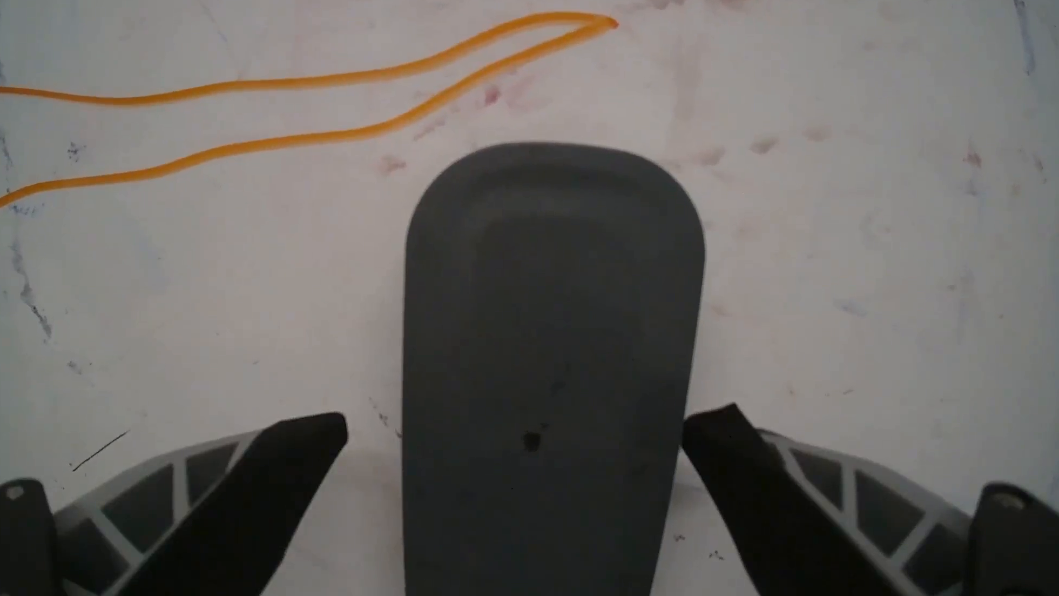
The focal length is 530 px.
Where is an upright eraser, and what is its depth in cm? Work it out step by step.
Pixel: (550, 402)
Opposite edges: (401, 399), (684, 410)
Apparent span = sqrt((684 - 401)^2 + (410 - 399)^2) = 283 px
Real span ≈ 5.8 cm
Depth = focal length * real span / apparent span = 530 * 5.8 / 283 = 10.9 cm
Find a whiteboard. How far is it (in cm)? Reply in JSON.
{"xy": [875, 356], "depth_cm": 13.1}
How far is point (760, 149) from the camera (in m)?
0.118
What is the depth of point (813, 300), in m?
0.127
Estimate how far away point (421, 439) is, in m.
0.105
